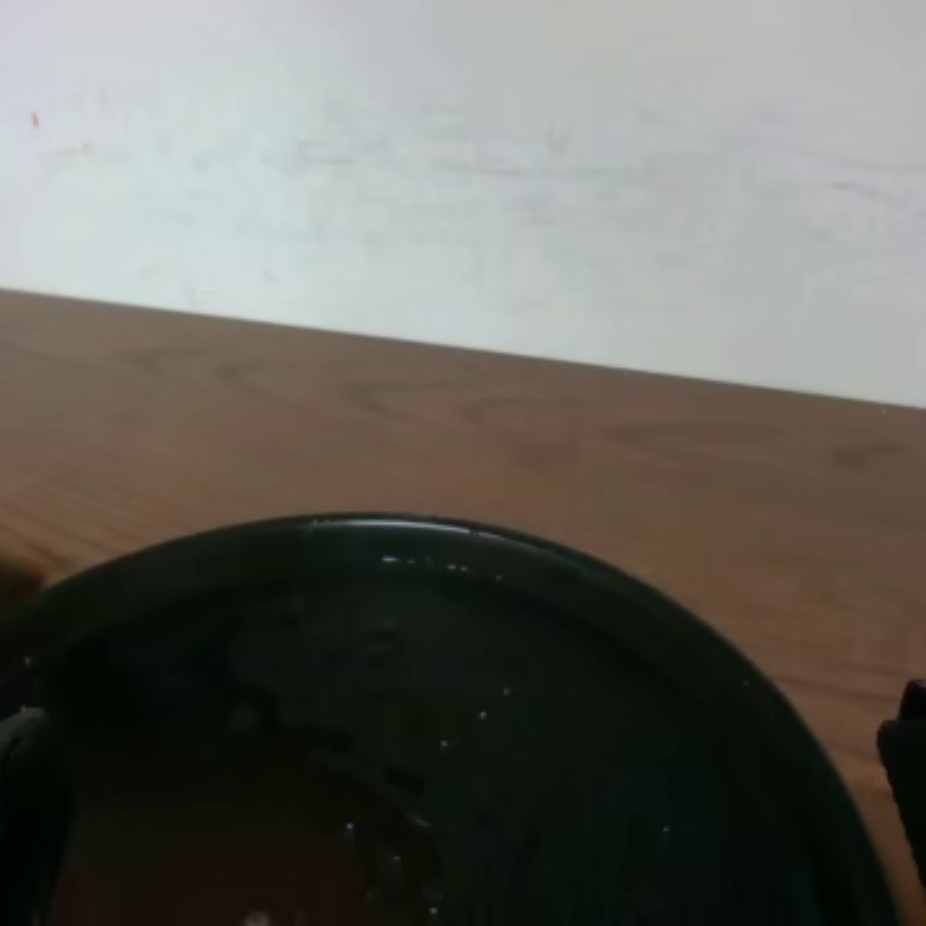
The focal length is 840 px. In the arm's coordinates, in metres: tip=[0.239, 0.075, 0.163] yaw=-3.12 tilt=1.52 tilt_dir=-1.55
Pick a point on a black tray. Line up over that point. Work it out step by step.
Black tray: at (415, 551)
Where the gripper would land: below the image
Gap right in the image ~ -0.024 m
Gap up in the image ~ 0.268 m
Image right, in the arm's axes = (cos(yaw), sin(yaw)) = (cos(-3.12), sin(-3.12)) = (-1.000, -0.022)
Image up, in the arm's axes = (-sin(yaw), cos(yaw)) = (0.022, -1.000)
Move = gap right * image right + gap up * image up = -0.024 * (-1.000, -0.022) + 0.268 * (0.022, -1.000) = (0.030, -0.267) m
New position = tip + move = (0.239, 0.075) + (0.030, -0.267) = (0.269, -0.192) m
Length of the move = sqrt(0.030**2 + (-0.267)**2) = 0.269 m
Lined up before the move (within 0.02 m)? 0.269 >= 0.02, so no
